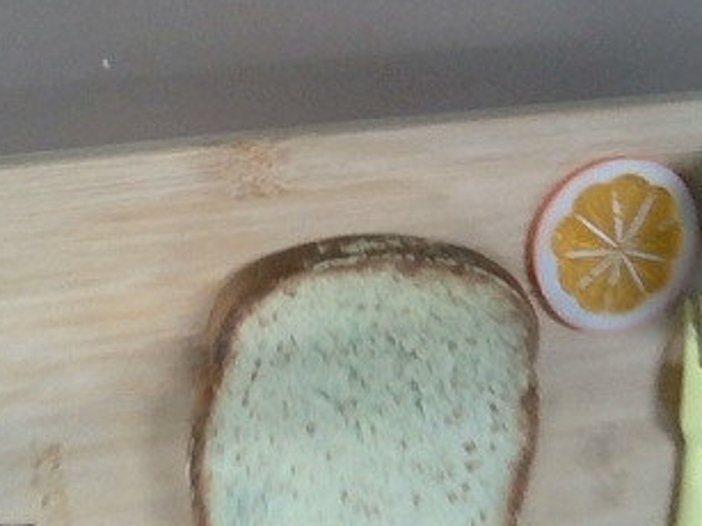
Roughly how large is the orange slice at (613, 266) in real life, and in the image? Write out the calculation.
Actual span ≈ 5.7 cm
Endpoints: (613, 158), (613, 328)
Span in pixels = 328 - 158 = 170 px
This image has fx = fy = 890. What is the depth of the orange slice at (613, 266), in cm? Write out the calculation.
Distance = focal length · actual span / span in pixels = 890 · 5.7 / 170 = 29.8 cm
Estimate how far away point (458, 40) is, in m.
0.269
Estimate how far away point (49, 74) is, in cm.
25.0
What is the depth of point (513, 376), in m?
0.276
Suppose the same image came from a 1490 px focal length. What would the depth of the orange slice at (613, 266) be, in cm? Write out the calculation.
Distance = focal length · actual span / span in pixels = 1490 · 5.7 / 170 = 50.0 cm
